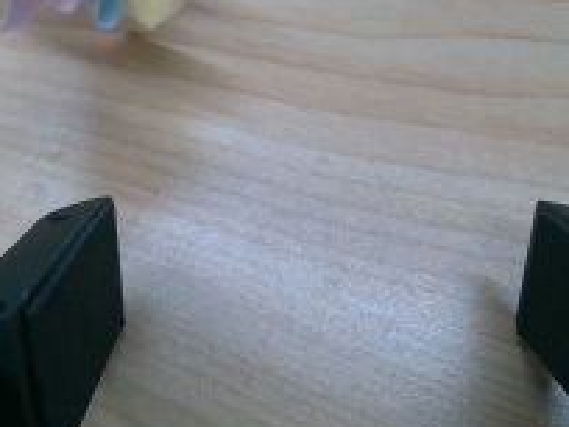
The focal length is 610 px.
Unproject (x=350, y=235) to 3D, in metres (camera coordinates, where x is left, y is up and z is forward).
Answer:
(-0.012, -0.004, 0.111)

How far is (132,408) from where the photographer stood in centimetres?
9.5

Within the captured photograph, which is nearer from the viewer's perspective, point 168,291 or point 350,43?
point 168,291

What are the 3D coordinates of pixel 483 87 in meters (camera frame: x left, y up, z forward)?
(-0.042, 0.027, 0.129)

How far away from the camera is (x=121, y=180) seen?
4.56 inches

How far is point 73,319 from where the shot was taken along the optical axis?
0.240 feet

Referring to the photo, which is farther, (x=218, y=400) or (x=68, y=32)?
(x=68, y=32)

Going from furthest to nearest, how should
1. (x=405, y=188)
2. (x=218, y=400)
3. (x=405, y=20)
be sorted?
(x=405, y=20) → (x=405, y=188) → (x=218, y=400)

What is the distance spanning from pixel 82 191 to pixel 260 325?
0.043 metres

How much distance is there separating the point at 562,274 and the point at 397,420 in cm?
3.4

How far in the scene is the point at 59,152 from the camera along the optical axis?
0.389 feet

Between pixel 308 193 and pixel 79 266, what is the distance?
51mm

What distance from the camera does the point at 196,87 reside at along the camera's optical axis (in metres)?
0.128

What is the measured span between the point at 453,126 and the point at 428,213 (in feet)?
0.071

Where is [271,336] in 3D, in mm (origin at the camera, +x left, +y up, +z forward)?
(2, -21, 102)

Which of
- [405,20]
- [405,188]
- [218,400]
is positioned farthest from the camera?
[405,20]

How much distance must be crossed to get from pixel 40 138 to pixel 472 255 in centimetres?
8.6

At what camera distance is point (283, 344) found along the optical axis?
101 millimetres

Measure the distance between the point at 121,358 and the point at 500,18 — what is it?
0.110 meters

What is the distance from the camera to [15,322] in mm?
61

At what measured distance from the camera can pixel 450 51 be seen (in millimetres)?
134

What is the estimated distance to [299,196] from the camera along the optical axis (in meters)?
0.115
